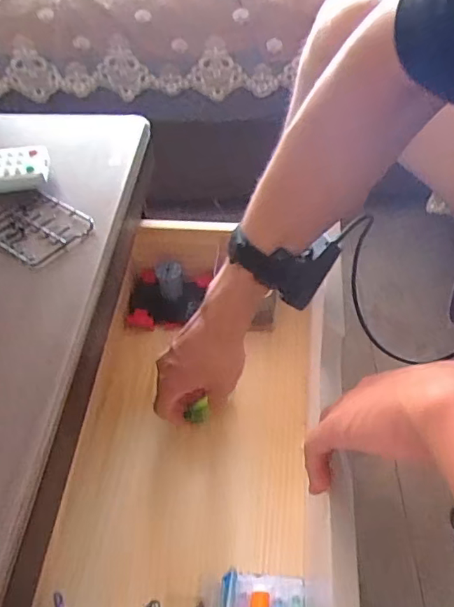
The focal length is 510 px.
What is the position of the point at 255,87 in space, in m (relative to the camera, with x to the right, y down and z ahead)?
(0.052, -0.375, 0.926)

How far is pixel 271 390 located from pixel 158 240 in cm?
24.1

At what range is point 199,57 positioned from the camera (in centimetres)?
90.3

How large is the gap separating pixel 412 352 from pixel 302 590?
0.53m

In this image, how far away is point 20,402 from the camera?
0.36 metres

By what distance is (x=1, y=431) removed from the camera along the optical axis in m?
0.34

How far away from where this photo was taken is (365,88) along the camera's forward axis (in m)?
0.33

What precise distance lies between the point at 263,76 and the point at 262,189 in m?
0.58

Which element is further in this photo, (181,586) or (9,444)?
(181,586)

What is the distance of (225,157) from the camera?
1048mm

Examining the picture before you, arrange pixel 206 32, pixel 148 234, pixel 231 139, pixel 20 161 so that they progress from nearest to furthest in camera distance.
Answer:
pixel 20 161 < pixel 148 234 < pixel 206 32 < pixel 231 139

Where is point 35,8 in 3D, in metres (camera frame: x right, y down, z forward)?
(-0.305, -0.471, 0.890)

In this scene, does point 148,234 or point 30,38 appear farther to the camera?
point 30,38

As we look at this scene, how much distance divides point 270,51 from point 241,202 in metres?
0.31

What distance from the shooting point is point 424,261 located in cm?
104.3

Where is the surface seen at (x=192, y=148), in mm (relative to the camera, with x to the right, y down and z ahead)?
(-65, -299, 1028)

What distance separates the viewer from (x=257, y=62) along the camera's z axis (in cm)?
90.2

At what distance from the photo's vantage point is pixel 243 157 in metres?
1.04

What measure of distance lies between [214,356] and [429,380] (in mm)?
271

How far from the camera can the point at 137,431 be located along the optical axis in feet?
1.88

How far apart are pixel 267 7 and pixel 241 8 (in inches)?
1.67

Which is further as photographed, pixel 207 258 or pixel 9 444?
pixel 207 258

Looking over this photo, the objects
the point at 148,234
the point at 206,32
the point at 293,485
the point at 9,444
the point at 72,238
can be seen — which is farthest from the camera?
the point at 206,32
